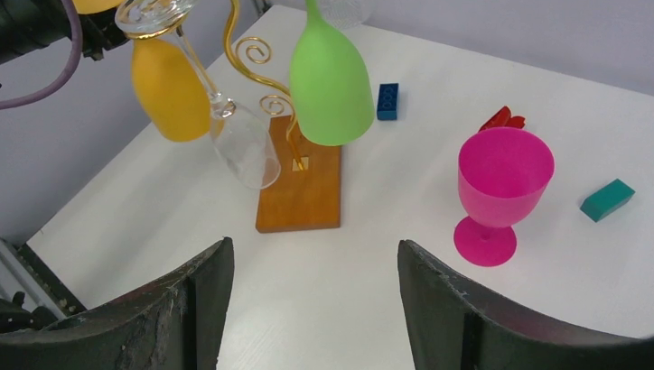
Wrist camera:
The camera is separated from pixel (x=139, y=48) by 38 centimetres.
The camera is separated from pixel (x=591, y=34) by 56 centimetres.
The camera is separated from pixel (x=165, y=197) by 65 centimetres.
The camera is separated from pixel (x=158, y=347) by 8 centimetres.
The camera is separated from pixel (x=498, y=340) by 6 centimetres.
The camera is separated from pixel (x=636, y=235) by 46 centimetres.
